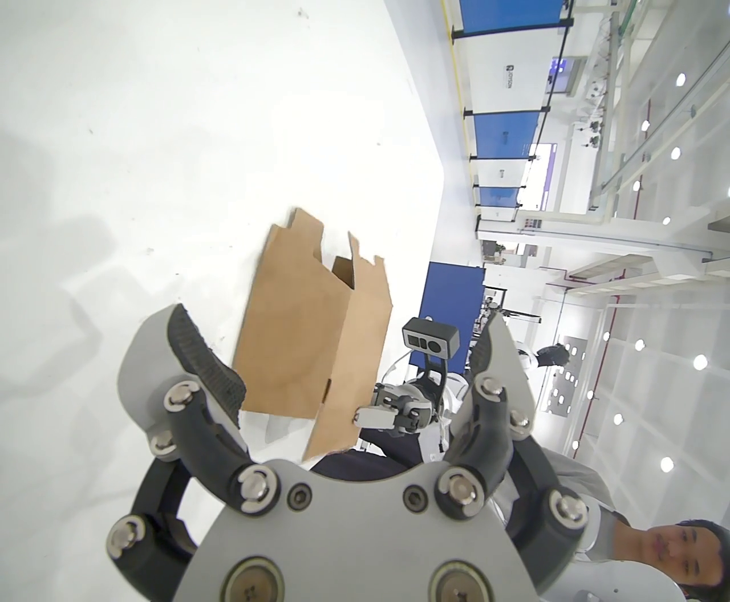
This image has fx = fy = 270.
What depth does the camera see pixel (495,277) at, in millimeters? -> The depth is 6119 mm.
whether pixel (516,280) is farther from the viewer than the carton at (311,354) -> Yes
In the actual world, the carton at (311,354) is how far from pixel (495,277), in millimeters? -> Somewhere around 6742 mm.
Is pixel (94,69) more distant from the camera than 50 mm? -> Yes
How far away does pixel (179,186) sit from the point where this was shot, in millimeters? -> Roughly 152 mm.
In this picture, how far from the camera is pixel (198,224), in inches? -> 6.6 in or so.
